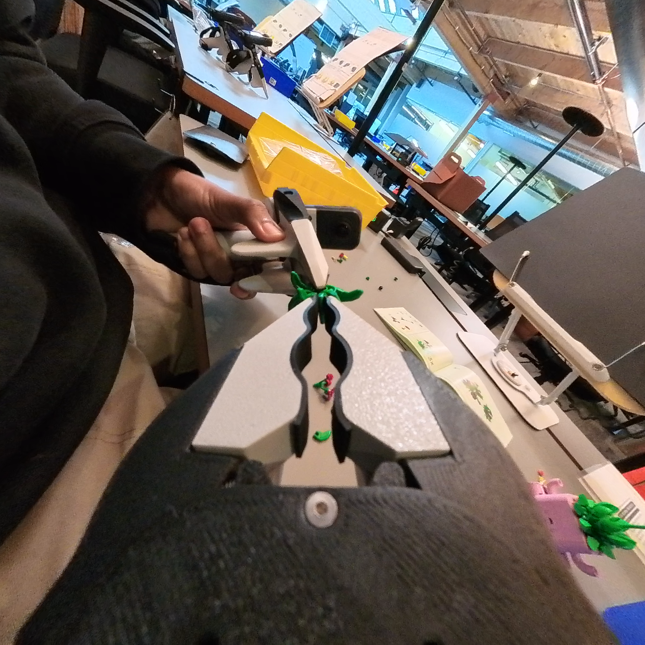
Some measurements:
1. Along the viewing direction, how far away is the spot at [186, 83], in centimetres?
~61.1 centimetres
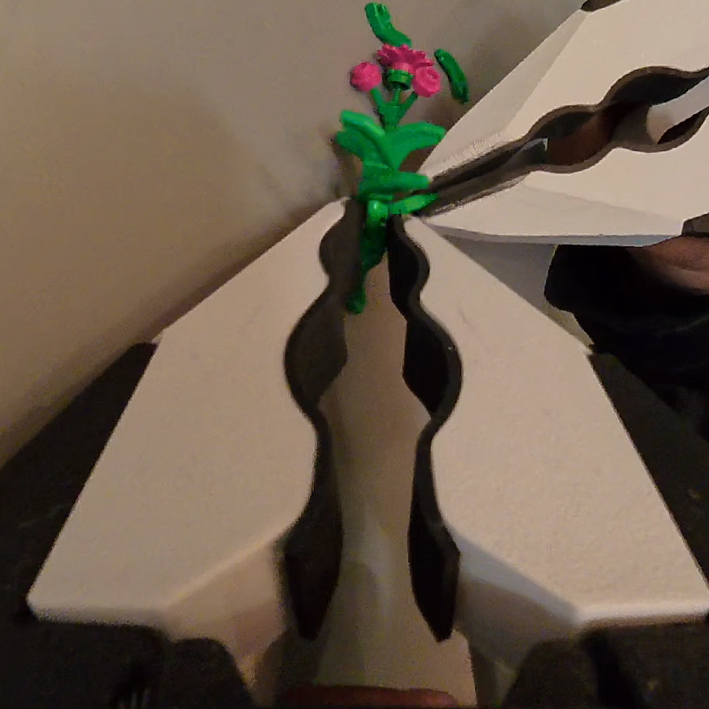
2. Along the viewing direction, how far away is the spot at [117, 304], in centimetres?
~11.3 centimetres
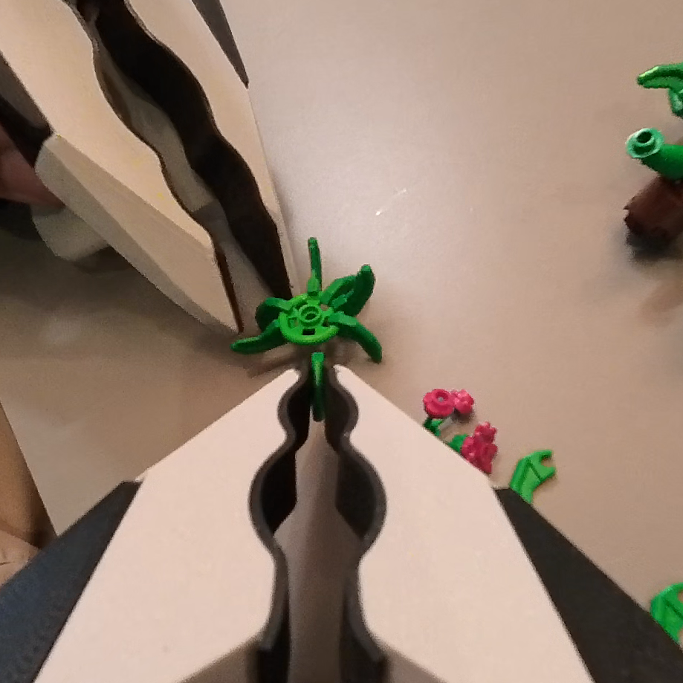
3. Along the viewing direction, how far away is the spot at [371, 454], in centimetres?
~10.0 centimetres
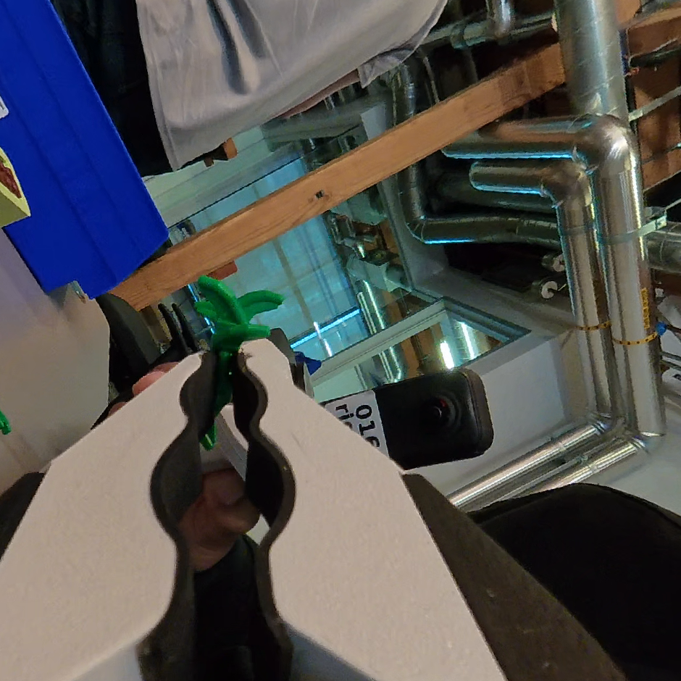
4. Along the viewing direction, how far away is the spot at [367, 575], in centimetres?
~7.7 centimetres
